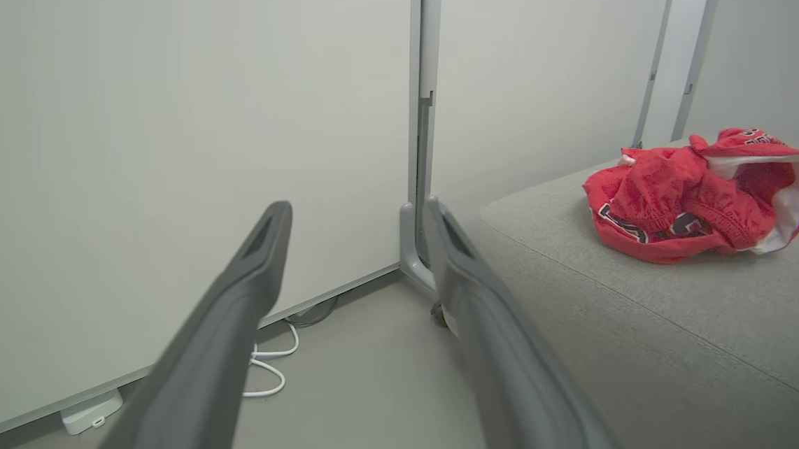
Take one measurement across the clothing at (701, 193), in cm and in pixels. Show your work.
True span ≈ 13.1 cm
Edge pixels: (696, 136), (707, 250)
Span in pixels = √((707 - 696)² + (250 - 136)²) = 115 px
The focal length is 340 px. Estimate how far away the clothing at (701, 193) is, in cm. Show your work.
Depth = focal length · true span / span in pixels = 340 · 13.1 / 115 = 38.7 cm
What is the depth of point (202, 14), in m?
0.503
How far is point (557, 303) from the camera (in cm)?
42.8
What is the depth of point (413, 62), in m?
0.728
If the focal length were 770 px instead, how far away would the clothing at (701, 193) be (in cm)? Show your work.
Depth = focal length · true span / span in pixels = 770 · 13.1 / 115 = 87.7 cm
